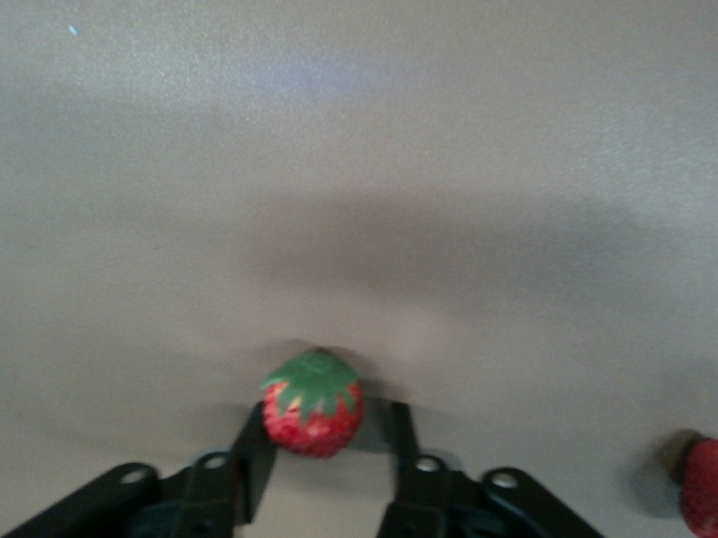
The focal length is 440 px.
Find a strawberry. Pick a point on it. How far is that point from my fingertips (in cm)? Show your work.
Where the fingertips would meet: pixel (333, 428), depth ≈ 16.4 cm
Strawberry: pixel (312, 409), depth ≈ 12.8 cm
Forward = object depth - fingertip depth = 12.8 - 16.4 = -3.6 cm
Right of the fingertips ≈ -0.4 cm
Down from the fingertips ≈ -1.9 cm
Straight-line distance = sqrt(forward^2 + right^2 + down^2) = sqrt((-3.6)^2 + (-0.4)^2 + (-1.9)^2) = 4.1 cm
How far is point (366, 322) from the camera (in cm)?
14.3
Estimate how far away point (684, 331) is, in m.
0.143
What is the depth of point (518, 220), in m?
0.134
